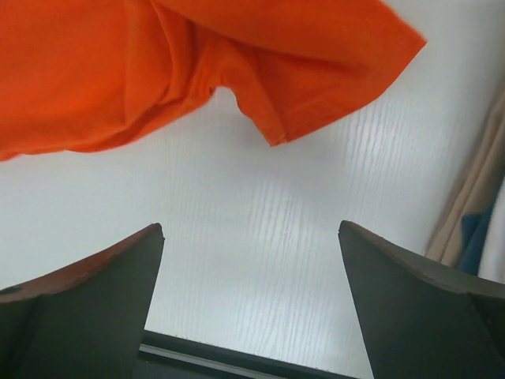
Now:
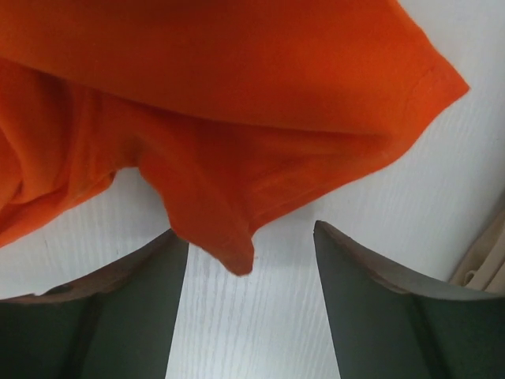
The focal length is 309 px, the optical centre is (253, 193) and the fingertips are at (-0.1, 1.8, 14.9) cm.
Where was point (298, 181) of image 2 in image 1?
[319, 106]
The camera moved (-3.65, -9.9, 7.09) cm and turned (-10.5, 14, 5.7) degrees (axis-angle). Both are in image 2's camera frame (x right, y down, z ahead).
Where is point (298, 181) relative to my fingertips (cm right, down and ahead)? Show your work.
In image 1: (319, 106)
Lens distortion: small
Corrected for the turn = (319, 106) rotated by (10.5, -14, -5.7) degrees = (232, 40)
Parallax in y = 40 - 181 = -141 px
Pixels from centre = 40 - 193 = -153 px
Depth = (focal length * move down - pixels from centre * move ahead) / parallax = (309 * (-9.9) - (-153) * 7.09) / (-141) = (-3059.1 - (-1084.77)) / (-141) = -1974.33 / (-141) = 14.0 cm
Right of the camera = (x - centre x) * depth / focal length = (298 - 253) * 14.0 / 309 = 2.0 cm
Down from the camera = (y - centre y) * depth / focal length = (181 - 193) * 14.0 / 309 = -0.5 cm
Offset = (right, down, depth) - fingertips = (2.0, -0.5, 14.0) - (-0.1, 1.8, 14.9) = (2.1, -2.3, -0.9) cm
Between the fingers? no
